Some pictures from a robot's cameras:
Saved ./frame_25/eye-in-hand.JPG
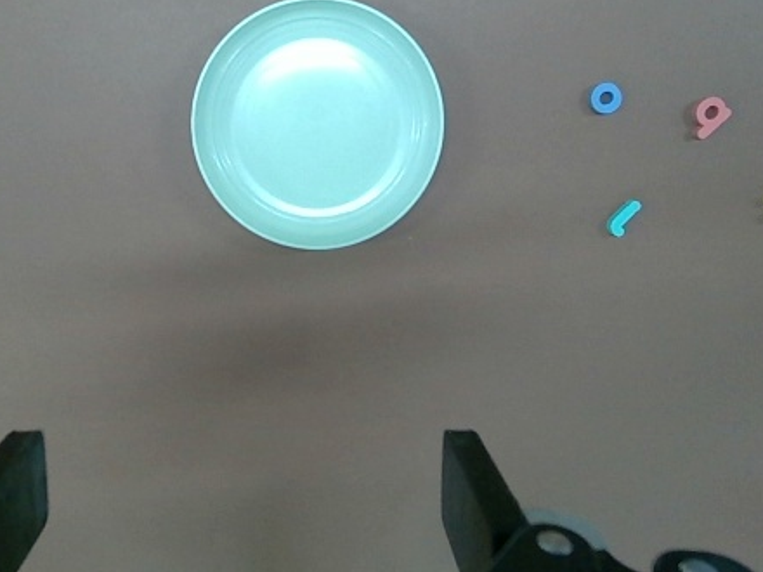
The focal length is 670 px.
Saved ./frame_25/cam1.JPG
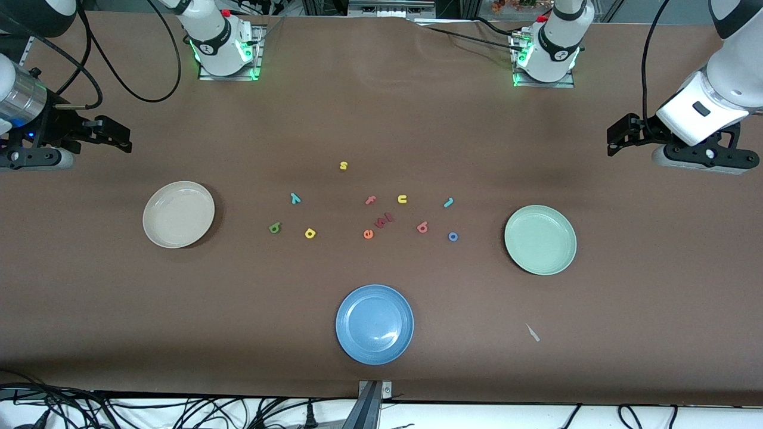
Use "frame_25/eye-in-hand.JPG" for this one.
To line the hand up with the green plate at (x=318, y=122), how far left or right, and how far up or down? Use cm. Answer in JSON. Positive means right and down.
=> {"right_cm": 3.4, "down_cm": -8.4}
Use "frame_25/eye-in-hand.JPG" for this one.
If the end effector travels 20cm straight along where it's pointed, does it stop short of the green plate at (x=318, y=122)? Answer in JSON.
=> {"result": true}
